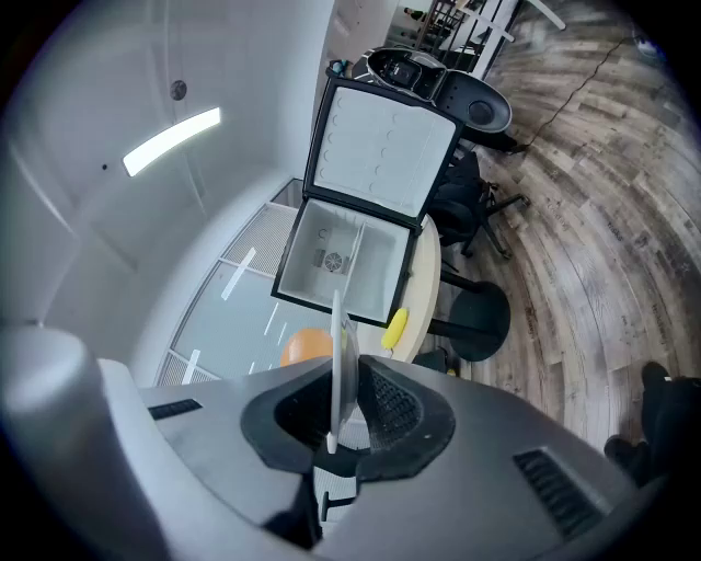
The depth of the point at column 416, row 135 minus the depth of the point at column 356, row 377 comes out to 278 mm.
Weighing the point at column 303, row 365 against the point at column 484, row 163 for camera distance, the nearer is the point at column 303, row 365.
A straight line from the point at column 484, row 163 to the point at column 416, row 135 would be 1394 mm long.
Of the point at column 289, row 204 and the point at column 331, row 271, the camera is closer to the point at column 331, row 271.
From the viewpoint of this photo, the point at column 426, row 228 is 565 mm away.
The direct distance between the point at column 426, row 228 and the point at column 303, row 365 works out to 612 mm.
